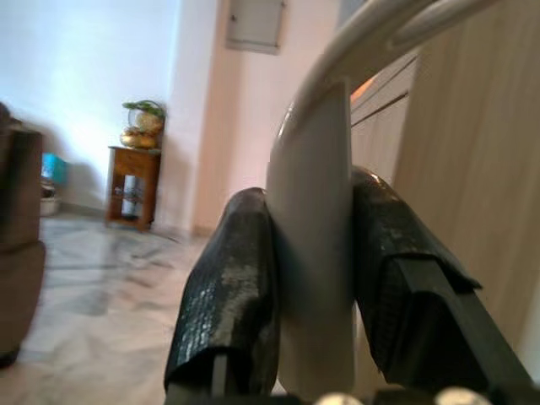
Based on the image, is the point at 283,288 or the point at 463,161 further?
the point at 463,161

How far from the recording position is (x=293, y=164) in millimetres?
72

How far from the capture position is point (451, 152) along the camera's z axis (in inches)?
33.78

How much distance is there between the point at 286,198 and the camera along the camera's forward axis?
0.238ft

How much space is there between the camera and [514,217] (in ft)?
2.794

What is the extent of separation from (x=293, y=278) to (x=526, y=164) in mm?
985

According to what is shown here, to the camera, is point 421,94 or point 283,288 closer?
point 283,288

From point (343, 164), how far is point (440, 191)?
0.901m

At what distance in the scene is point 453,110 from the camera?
853 mm

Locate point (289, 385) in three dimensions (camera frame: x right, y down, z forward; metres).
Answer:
(0.005, 0.045, 0.083)

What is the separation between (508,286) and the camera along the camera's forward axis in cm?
87.8

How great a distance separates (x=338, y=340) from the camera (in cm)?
7.8

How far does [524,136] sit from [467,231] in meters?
0.266

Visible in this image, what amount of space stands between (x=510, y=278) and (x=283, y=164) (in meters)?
1.030

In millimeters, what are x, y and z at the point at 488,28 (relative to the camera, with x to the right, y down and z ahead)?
(528, -416, 828)

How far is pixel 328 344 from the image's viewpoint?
0.078 meters

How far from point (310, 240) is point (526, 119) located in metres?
0.993

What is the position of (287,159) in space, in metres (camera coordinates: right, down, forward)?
(0.004, -0.008, 0.071)

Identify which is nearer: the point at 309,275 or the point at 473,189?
the point at 309,275

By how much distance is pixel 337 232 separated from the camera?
2.87 inches
